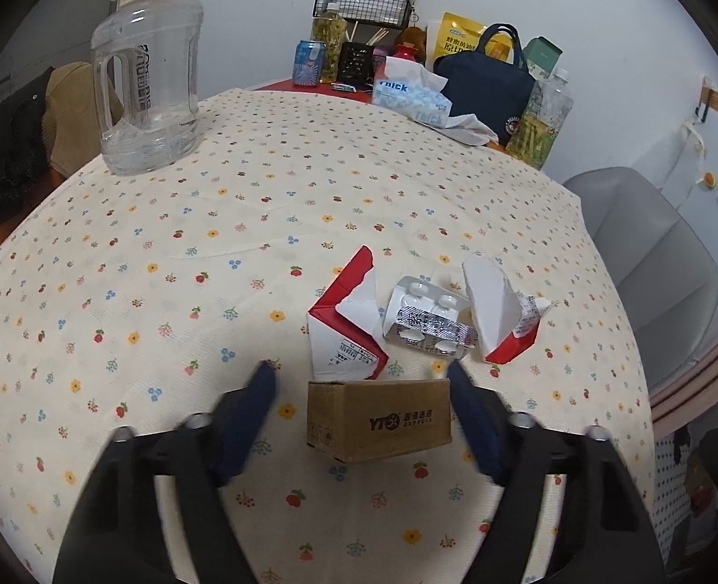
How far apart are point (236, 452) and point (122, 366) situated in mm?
89

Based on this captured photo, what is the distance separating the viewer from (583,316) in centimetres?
20.1

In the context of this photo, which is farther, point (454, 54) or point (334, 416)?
point (454, 54)

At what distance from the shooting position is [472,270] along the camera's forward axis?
5.65 inches

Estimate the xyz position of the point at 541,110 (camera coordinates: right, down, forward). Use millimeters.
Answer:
(341, -338, 373)

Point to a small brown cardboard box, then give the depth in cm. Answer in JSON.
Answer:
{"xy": [380, 420], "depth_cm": 8.3}

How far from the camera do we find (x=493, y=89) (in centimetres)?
43.1

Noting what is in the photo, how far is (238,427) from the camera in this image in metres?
0.07

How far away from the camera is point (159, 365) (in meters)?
0.11

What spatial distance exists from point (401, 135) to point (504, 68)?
34.2cm

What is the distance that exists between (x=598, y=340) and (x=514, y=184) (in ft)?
0.84

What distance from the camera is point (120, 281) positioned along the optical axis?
5.15 inches

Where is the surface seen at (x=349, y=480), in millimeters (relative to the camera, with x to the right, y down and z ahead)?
(-4, 78, 100)

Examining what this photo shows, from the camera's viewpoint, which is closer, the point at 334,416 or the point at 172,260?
the point at 334,416

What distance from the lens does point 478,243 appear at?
22.4cm

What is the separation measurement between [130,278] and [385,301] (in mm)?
158

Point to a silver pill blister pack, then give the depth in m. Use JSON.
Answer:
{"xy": [429, 321], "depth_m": 0.126}

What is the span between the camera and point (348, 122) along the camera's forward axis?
360 millimetres

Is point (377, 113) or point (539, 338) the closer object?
point (539, 338)

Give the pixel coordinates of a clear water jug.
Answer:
(147, 85)
